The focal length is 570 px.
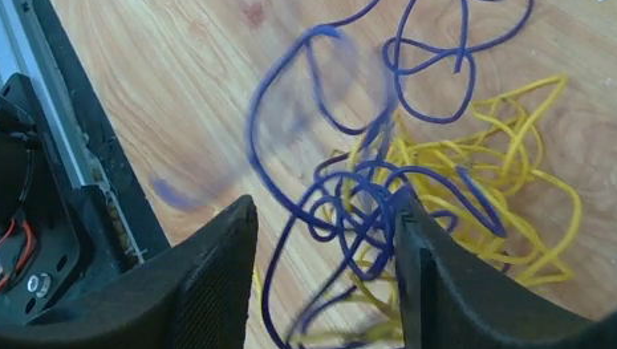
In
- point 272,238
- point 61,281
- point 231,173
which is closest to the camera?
point 272,238

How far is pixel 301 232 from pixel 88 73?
23.1 centimetres

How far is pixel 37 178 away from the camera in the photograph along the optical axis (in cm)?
37.6

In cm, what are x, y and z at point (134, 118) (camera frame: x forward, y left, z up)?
(35.0, 10.4, 3.4)

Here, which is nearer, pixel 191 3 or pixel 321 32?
pixel 321 32

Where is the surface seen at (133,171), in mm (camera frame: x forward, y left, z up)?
(345, 103, 2)

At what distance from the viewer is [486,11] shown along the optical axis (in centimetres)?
21.6

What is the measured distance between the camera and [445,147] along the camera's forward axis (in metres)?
0.213

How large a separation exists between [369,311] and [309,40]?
0.130 metres

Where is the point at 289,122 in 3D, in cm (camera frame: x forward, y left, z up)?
(26.8, 0.8, 2.5)

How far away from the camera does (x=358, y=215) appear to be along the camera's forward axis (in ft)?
0.747

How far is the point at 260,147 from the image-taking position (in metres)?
0.277

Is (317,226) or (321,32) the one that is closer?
(317,226)

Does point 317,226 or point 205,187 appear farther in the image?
point 205,187

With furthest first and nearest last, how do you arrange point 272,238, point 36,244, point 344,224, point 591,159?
point 36,244
point 272,238
point 344,224
point 591,159

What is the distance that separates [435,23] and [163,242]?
182 mm

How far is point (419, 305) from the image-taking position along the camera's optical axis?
3.45 inches

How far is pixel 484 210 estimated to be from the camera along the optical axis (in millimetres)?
194

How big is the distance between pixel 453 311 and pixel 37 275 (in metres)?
0.334

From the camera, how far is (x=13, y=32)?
496 mm

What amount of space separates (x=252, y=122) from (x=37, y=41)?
283 mm

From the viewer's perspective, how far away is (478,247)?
193mm

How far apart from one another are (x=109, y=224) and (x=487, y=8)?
0.801ft
